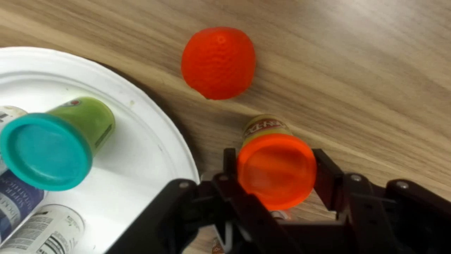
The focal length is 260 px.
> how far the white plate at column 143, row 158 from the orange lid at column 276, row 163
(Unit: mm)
116 mm
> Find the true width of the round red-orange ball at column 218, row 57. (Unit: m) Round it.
0.04 m
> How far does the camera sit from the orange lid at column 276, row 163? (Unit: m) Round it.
0.15 m
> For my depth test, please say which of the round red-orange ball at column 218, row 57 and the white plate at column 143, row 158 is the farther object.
The white plate
